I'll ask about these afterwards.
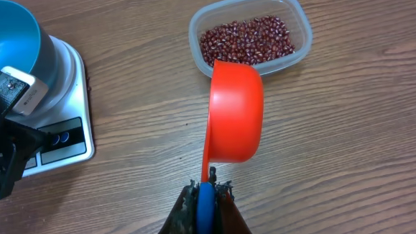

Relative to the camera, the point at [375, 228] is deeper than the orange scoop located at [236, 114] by 19.1 cm.
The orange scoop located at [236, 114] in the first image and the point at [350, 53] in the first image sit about 35.9 cm from each other.
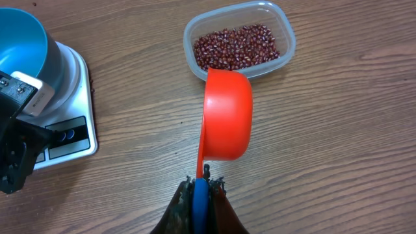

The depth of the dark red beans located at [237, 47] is 34.0 cm.
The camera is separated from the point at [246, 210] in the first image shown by 31.5 cm.
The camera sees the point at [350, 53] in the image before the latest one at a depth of 37.1 cm.
